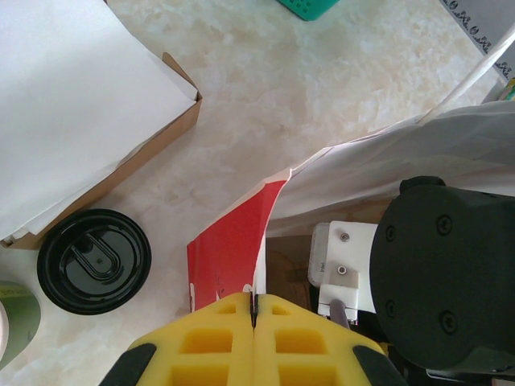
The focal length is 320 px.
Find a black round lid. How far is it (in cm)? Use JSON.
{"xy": [93, 259], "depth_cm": 28.0}
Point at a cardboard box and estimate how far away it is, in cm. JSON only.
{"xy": [30, 241], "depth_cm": 25.8}
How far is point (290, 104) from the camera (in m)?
0.396
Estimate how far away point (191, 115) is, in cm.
32.1
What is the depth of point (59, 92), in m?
0.282
